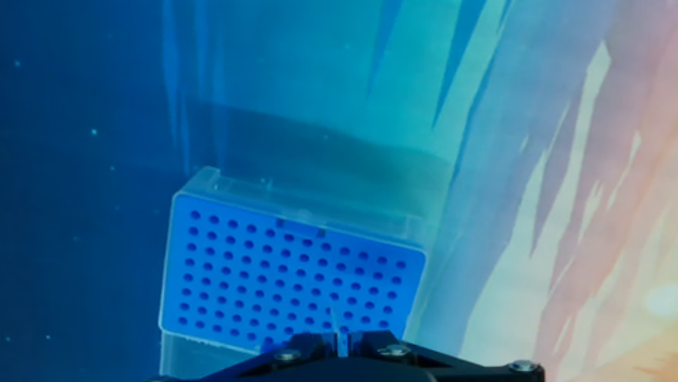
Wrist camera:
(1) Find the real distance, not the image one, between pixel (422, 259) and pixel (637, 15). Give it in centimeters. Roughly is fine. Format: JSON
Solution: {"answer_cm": 14}
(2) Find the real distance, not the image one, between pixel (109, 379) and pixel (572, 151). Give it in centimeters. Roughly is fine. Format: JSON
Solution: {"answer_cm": 30}
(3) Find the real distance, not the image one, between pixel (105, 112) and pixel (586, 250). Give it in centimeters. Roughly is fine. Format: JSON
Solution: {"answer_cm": 25}
